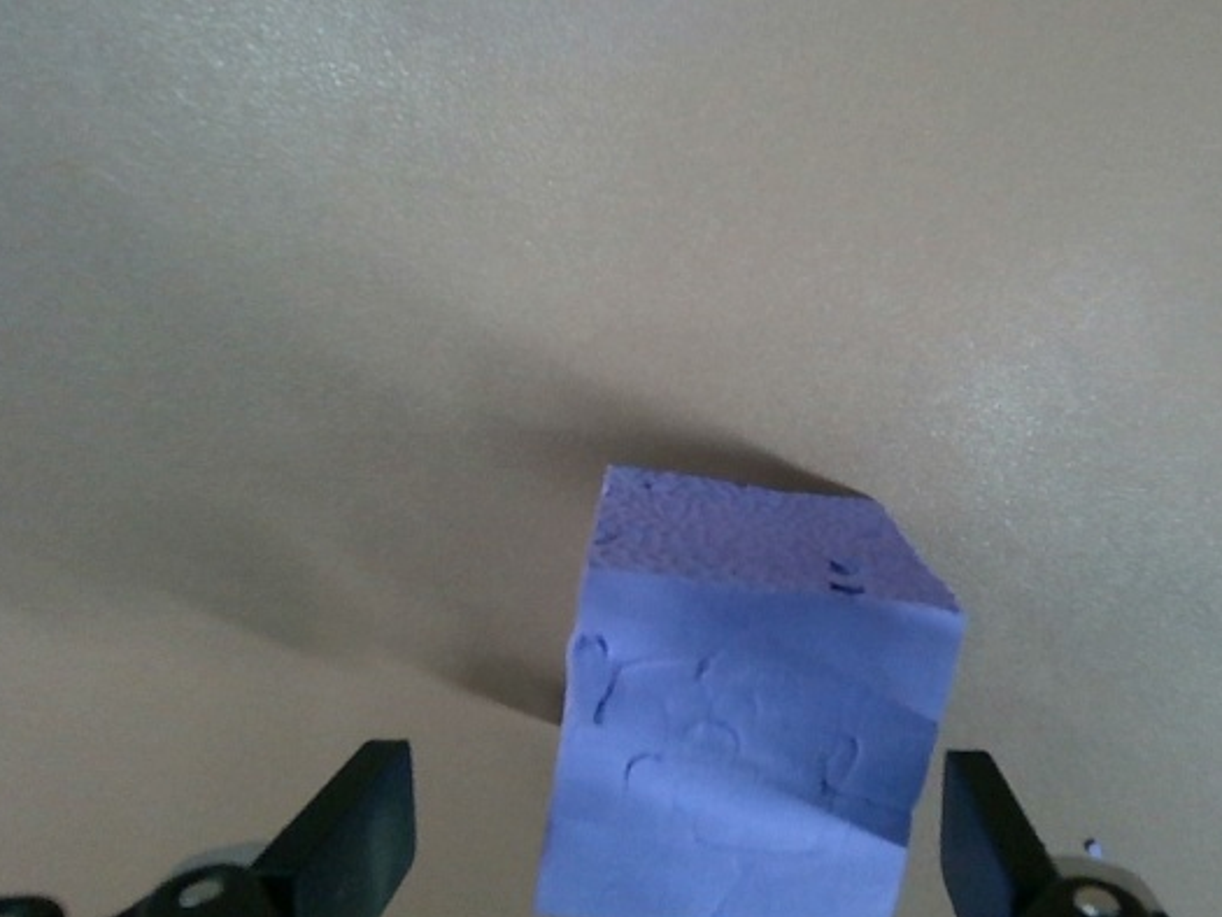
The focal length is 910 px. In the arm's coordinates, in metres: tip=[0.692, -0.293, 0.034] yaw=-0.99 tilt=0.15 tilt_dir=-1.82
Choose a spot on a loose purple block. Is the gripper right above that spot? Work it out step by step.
Loose purple block: at (739, 738)
Spot straight below the gripper: (679, 795)
Error right in the picture ≈ 0.009 m
Error up in the picture ≈ 0.023 m
Picture right, in the arm's axes = (cos(yaw), sin(yaw)) = (cos(-0.99), sin(-0.99)) = (0.549, -0.836)
Picture up, in the arm's axes = (-sin(yaw), cos(yaw)) = (0.836, 0.549)
Move = error right × picture right + error up × picture up = 0.009 × (0.549, -0.836) + 0.023 × (0.836, 0.549) = (0.024, 0.005) m
Goal = tip + move = (0.692, -0.293) + (0.024, 0.005) = (0.716, -0.288) m
Distance to move = √(0.024² + 0.005²) = 0.025 m
Lined up (within 0.02 m)? 0.025 ≥ 0.02, so no
